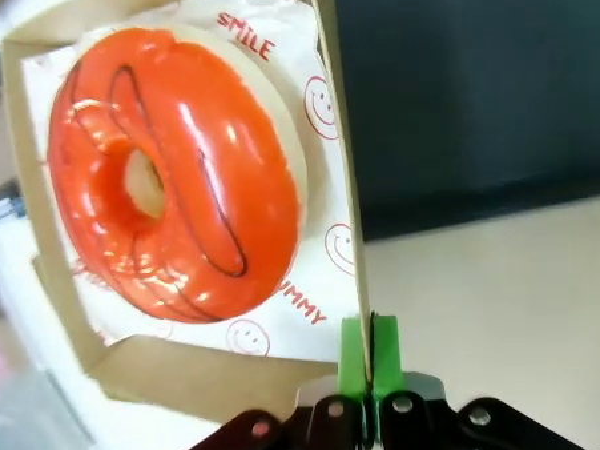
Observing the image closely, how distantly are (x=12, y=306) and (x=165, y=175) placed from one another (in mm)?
413

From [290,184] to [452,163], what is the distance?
0.486 ft

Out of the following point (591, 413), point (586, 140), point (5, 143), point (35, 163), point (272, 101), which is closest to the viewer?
point (272, 101)

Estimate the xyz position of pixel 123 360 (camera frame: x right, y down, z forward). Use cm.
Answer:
(-7.3, 5.5, 18.4)

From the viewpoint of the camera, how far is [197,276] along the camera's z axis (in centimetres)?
12.4

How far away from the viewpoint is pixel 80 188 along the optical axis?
0.427ft

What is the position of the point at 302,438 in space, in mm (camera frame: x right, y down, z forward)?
(0, 45, 96)

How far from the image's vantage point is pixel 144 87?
110 millimetres

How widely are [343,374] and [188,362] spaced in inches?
3.30

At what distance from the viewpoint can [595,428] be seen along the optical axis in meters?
0.259

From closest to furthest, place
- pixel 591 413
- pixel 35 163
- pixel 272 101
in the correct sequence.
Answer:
pixel 272 101 < pixel 35 163 < pixel 591 413

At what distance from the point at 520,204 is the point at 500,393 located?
13.0 cm

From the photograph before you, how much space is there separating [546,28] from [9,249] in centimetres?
45.8

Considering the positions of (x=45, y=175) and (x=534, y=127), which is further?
(x=534, y=127)

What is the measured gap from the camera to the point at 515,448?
83 mm

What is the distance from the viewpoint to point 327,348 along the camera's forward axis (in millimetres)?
157

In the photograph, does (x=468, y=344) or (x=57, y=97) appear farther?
(x=468, y=344)

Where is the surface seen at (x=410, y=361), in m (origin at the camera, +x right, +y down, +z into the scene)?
(0.069, 0.087, 0.291)

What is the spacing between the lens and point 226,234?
115 mm

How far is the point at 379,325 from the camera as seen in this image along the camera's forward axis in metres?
0.132

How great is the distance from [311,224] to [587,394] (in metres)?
0.238

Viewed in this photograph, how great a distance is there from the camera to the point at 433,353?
28.3 cm

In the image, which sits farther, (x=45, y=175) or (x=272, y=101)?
(x=45, y=175)
